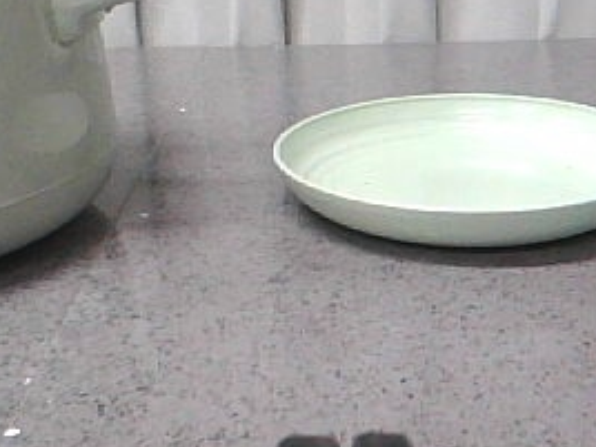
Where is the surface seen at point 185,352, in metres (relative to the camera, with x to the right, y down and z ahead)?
(-0.043, 0.050, 0.424)

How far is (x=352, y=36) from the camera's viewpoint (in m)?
0.952

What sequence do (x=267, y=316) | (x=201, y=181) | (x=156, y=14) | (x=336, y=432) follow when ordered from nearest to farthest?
(x=336, y=432) < (x=267, y=316) < (x=201, y=181) < (x=156, y=14)

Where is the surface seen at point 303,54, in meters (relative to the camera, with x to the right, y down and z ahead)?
(0.005, -0.140, 0.918)

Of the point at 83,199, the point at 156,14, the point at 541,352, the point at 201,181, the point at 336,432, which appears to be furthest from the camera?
the point at 156,14

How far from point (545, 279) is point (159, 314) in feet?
0.546

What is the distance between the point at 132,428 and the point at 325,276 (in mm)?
136

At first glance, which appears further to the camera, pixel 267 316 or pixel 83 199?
pixel 83 199

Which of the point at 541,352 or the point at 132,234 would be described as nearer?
the point at 541,352

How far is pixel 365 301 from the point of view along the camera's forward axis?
0.461 m

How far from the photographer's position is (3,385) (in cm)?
40.8

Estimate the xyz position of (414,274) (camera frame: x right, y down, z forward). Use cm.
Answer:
(5.1, 2.3, 48.3)

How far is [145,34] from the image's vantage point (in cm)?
95.3

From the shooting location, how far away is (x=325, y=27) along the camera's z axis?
95.4 centimetres

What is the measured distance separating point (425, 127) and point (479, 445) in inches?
12.19

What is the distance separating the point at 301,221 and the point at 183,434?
0.653ft

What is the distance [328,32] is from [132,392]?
1.987ft

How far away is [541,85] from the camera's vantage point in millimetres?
786

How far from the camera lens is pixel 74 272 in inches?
19.68

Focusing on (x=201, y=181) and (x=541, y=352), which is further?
(x=201, y=181)

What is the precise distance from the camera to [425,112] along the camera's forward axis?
64.5 cm

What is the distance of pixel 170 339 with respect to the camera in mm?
436

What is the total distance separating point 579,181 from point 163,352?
25.0 centimetres
